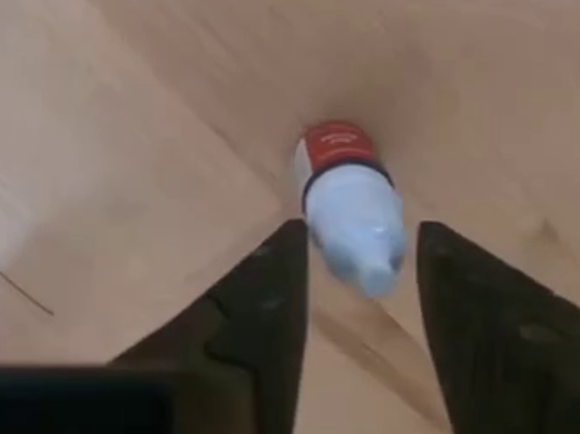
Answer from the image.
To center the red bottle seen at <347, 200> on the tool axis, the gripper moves 6 millimeters left and 11 millimeters up.
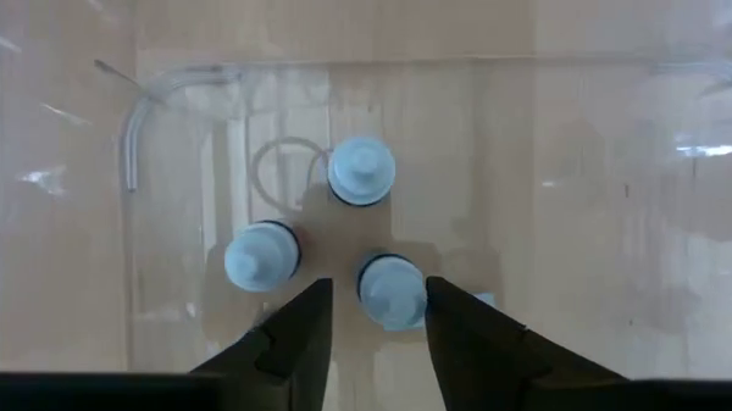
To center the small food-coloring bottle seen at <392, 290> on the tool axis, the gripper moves 2 millimeters right and 6 millimeters up.
